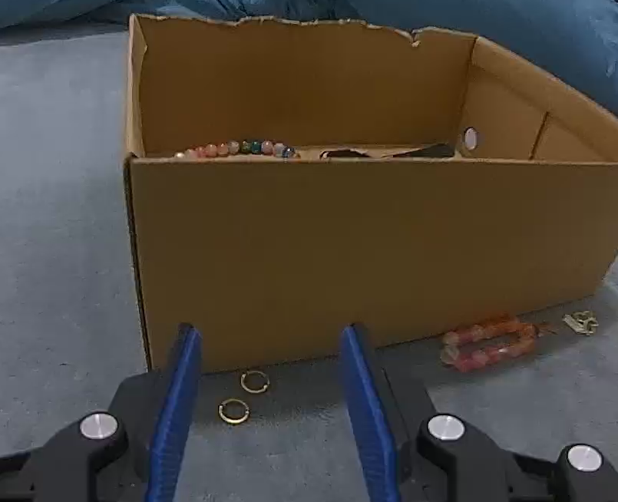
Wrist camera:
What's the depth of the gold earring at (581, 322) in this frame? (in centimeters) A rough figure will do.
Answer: ~27 centimeters
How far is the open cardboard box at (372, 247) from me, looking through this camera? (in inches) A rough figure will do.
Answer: ~7 inches
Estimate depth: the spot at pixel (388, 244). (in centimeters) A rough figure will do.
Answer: ~18 centimeters
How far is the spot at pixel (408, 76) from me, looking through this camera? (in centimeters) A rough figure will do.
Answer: ~37 centimeters
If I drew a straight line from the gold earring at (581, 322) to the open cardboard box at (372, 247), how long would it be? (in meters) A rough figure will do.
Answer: ~0.19 meters
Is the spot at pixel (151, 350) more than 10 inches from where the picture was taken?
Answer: No
